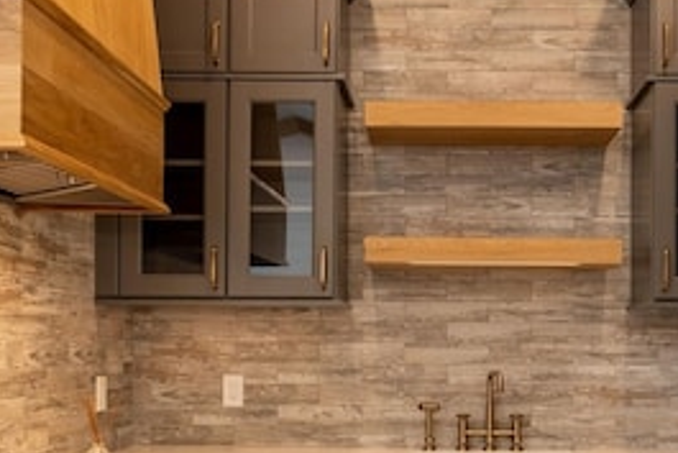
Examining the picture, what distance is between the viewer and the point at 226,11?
3309 mm

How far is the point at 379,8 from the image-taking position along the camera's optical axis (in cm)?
365

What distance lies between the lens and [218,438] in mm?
3495

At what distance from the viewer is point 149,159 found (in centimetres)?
270

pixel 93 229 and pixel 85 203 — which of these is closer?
pixel 85 203

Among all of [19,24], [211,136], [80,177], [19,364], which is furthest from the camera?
[211,136]

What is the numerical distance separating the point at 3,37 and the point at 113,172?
570 mm

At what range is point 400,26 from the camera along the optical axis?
3.64 m

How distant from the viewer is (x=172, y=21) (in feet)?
10.9

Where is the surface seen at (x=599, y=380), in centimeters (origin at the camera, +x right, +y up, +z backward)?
(95, -55, -340)

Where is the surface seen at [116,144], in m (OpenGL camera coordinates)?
(-0.51, 0.18, -2.39)

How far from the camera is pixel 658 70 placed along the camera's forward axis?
316cm

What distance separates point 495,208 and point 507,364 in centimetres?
57

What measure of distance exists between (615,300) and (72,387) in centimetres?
188

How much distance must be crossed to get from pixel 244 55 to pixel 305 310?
91cm

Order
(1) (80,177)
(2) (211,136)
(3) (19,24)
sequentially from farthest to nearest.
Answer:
1. (2) (211,136)
2. (1) (80,177)
3. (3) (19,24)

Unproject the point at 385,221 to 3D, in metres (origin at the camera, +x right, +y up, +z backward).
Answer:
(0.17, 0.01, -3.56)

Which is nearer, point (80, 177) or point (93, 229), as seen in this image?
point (80, 177)

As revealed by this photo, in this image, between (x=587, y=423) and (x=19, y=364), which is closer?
(x=19, y=364)

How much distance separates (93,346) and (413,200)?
1.22 meters

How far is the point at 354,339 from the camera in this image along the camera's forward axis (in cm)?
350

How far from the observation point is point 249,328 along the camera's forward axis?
354cm

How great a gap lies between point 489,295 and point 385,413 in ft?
1.88
